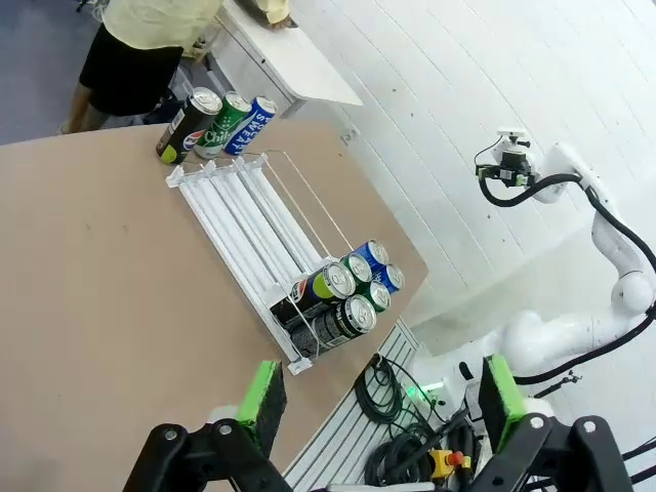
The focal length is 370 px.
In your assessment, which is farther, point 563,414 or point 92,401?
point 563,414

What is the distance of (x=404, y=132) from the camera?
2014 mm

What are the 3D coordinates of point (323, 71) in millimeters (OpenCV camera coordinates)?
(-17, -790, 1506)

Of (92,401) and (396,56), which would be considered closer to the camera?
(92,401)

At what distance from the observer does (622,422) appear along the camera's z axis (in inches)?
65.03

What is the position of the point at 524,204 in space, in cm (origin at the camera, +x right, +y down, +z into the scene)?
(104.9, -24.8, 178.3)

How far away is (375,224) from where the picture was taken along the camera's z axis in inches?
40.12

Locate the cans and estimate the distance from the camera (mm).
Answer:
[342,297], 501 mm

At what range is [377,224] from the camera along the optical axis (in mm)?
1034

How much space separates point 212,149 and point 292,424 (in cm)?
48.3

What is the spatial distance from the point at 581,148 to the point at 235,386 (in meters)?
1.96

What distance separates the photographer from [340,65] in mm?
2070

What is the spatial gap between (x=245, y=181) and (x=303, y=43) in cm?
117.7

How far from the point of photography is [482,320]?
2.02 meters

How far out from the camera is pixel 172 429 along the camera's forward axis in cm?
9.3

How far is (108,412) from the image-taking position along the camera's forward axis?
1.097ft

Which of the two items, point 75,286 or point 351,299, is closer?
point 75,286

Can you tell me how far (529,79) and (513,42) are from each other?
8.75 inches
